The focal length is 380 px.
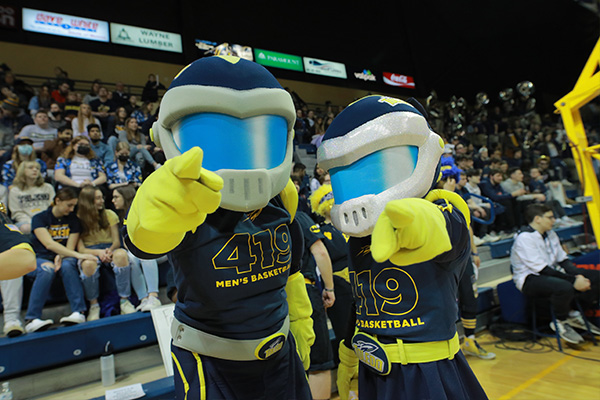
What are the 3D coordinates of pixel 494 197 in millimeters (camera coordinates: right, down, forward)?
(3288, -42, 6418)

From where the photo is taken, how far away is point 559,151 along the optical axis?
10.5 m

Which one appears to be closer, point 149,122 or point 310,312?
point 310,312

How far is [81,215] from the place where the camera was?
10.9ft

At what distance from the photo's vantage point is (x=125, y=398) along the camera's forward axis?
1944 mm

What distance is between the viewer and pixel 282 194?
1.50 m

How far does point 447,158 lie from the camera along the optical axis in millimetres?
3355

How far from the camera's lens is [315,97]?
41.3ft

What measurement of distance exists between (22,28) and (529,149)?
42.3 feet

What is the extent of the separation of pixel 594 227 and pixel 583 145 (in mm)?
779

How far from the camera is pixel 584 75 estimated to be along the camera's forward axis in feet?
11.2

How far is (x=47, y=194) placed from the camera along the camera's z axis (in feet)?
11.9

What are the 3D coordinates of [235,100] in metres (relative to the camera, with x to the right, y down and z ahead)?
(-0.20, -0.31, 1.19)

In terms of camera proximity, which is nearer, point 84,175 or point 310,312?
point 310,312

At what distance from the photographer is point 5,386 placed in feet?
7.24

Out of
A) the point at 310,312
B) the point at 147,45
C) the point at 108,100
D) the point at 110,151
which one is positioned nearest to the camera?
the point at 310,312

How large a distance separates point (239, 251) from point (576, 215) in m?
9.14

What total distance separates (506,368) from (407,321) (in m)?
2.69

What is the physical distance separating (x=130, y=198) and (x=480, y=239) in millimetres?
4989

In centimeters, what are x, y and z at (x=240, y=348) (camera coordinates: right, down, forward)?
(-19, 48, 123)

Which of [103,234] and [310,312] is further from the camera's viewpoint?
[103,234]

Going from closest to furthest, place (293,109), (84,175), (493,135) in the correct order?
(293,109)
(84,175)
(493,135)

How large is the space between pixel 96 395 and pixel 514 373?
10.5 feet
